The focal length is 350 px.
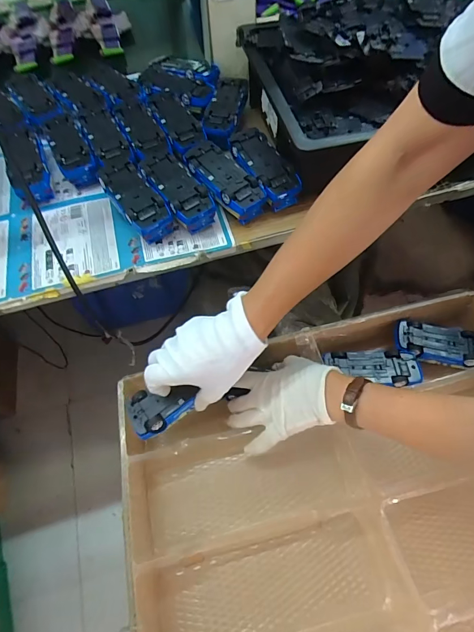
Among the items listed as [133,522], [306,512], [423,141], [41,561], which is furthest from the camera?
[41,561]

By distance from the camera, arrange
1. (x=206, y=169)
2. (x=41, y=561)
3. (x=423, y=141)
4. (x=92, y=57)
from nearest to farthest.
(x=423, y=141), (x=206, y=169), (x=92, y=57), (x=41, y=561)

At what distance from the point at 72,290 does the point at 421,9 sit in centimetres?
63.7

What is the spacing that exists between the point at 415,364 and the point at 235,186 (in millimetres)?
343

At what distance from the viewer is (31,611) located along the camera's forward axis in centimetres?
84.8

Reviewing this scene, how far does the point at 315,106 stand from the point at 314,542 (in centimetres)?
55.0

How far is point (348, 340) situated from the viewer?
1.760 feet

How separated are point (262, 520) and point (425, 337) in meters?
0.331

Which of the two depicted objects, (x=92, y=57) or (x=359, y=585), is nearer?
(x=359, y=585)

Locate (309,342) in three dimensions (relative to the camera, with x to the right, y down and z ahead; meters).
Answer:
(0.101, 0.037, 0.487)

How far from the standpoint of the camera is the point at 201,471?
1.506 feet

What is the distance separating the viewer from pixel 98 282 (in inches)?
17.53

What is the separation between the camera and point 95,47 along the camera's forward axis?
70.3 cm

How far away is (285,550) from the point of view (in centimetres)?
41.1

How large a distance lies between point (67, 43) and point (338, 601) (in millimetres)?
1020

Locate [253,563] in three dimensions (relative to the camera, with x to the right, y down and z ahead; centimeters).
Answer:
(1.9, 28.9, 40.7)

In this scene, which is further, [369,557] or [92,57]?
[92,57]

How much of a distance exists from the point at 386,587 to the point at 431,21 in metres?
0.733

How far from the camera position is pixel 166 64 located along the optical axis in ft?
2.014

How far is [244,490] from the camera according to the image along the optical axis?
17.55 inches

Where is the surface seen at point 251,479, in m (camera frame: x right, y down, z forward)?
(0.019, 0.212, 0.453)

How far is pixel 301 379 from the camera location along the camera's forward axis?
41.1cm
